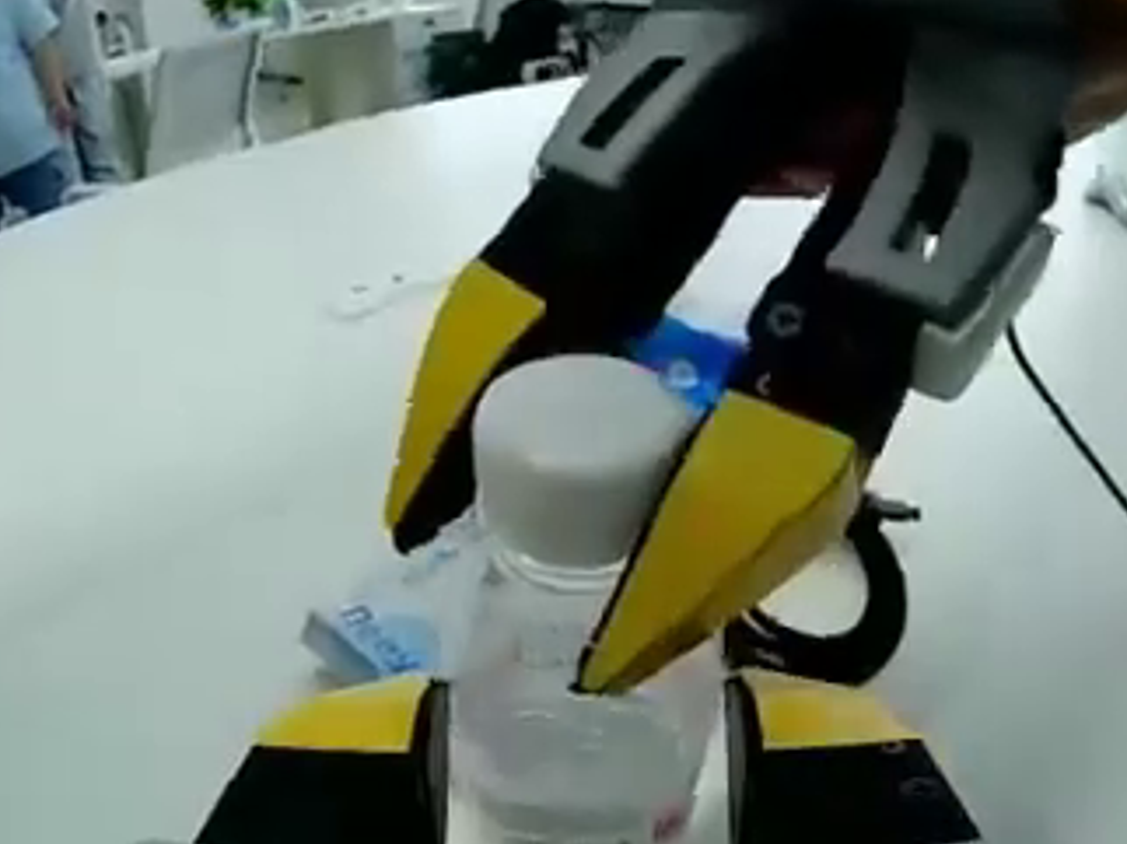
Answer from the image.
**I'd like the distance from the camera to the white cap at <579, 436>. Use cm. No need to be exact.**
The camera is 10 cm from the white cap at <579, 436>.

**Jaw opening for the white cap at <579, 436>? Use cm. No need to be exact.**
3 cm, roughly.

